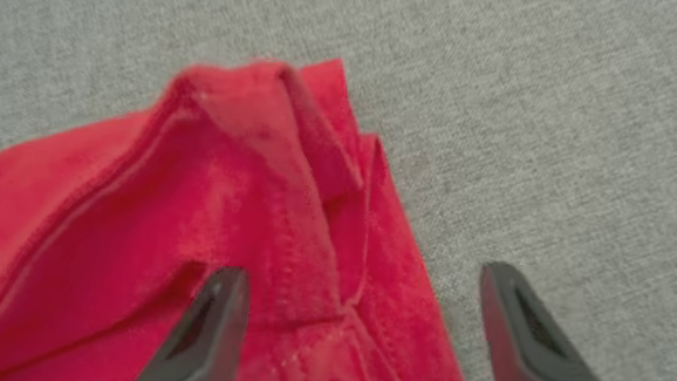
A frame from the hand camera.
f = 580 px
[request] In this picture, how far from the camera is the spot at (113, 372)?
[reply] 0.121m
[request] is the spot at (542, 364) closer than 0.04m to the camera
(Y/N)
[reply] N
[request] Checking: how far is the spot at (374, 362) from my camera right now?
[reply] 0.117m
